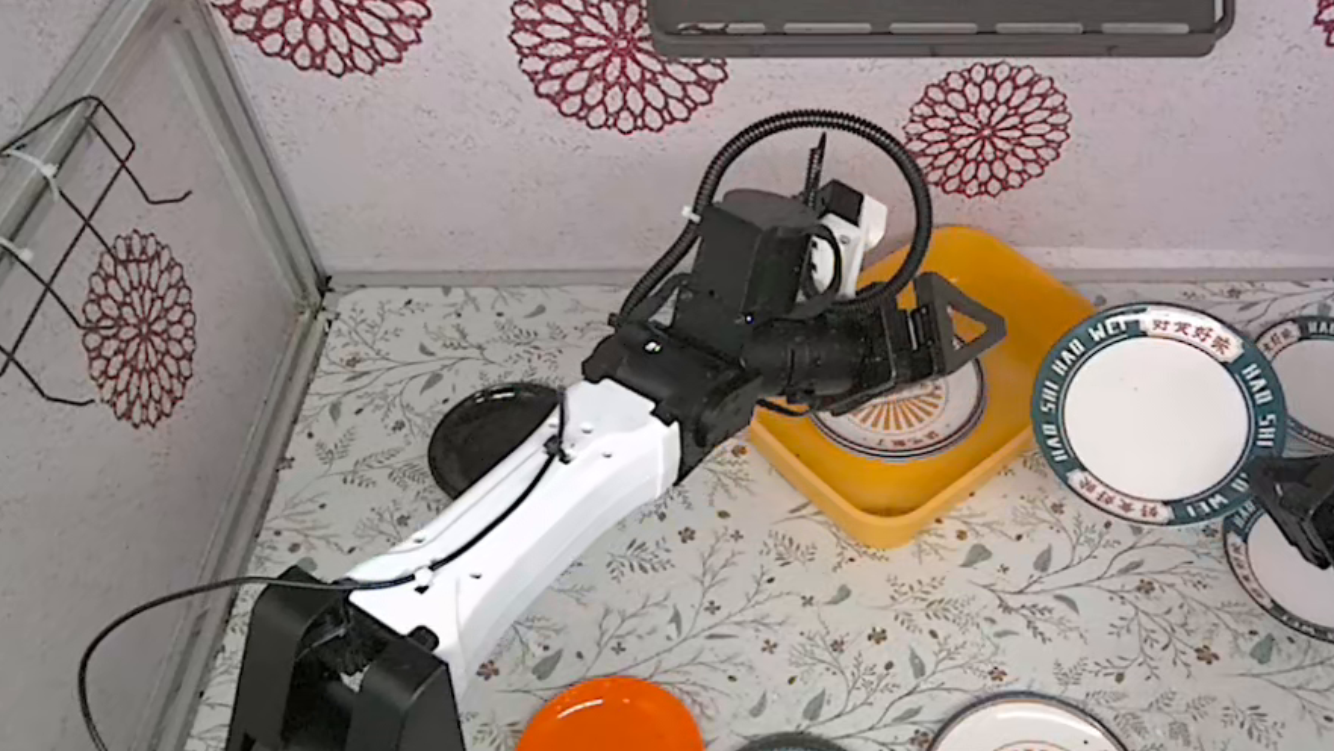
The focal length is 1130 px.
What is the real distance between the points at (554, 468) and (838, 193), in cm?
30.6
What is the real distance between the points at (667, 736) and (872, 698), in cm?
17.2
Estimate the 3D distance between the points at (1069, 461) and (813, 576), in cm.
28.4
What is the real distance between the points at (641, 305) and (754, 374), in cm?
8.2
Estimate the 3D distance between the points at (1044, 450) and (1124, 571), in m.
0.246
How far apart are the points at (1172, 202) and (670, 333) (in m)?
0.767
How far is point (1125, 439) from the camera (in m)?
0.843
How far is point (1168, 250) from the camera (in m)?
1.287
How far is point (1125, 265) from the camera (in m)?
1.287
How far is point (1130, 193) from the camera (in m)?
1.223
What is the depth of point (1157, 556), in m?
1.027
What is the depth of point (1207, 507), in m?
0.796
